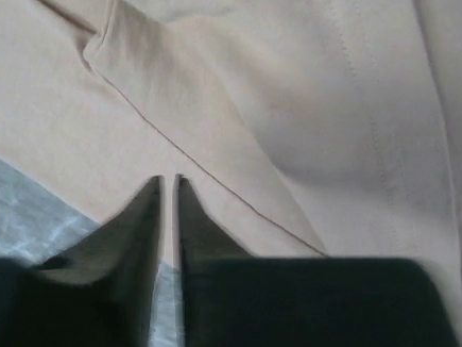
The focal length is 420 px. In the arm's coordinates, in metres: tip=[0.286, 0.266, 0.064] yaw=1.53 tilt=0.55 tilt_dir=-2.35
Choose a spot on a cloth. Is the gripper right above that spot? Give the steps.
Cloth: pixel (223, 35)
Where the gripper would land: (218, 126)
Error right in the image ≈ 0.004 m
Error up in the image ≈ 0.044 m
Image right, in the arm's axes = (cos(yaw), sin(yaw)) = (cos(1.53), sin(1.53)) = (0.041, 0.999)
Image up, in the arm's axes = (-sin(yaw), cos(yaw)) = (-0.999, 0.041)
Move = error right × image right + error up × image up = 0.004 × (0.041, 0.999) + 0.044 × (-0.999, 0.041) = (-0.044, 0.006) m
Goal = tip + move = (0.286, 0.266) + (-0.044, 0.006) = (0.242, 0.272) m
Distance to move = √((-0.044)² + 0.006²) = 0.044 m
Lined up (within 0.02 m)? 0.044 ≥ 0.02, so no
